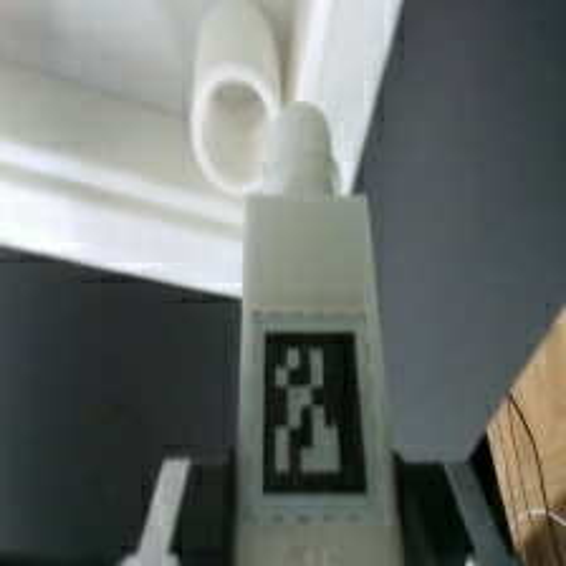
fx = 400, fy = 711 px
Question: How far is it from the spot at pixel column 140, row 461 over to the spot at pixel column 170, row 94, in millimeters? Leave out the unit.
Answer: 193

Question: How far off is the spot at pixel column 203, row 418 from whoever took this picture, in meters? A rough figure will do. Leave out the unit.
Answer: 0.28

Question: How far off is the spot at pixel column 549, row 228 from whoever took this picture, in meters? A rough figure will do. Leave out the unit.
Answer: 0.22

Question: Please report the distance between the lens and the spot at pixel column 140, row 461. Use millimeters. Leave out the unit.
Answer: 304

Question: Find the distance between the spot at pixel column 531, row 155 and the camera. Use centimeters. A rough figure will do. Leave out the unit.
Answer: 20

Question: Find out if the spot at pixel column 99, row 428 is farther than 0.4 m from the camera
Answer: No.

